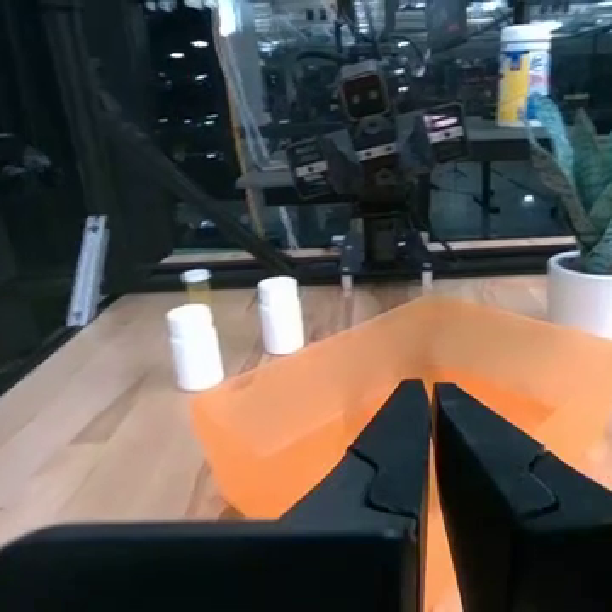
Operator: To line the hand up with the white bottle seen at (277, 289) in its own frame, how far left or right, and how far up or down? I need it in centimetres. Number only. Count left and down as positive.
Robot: +11.2, +11.6
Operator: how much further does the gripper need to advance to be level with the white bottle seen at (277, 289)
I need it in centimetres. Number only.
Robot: 40.8
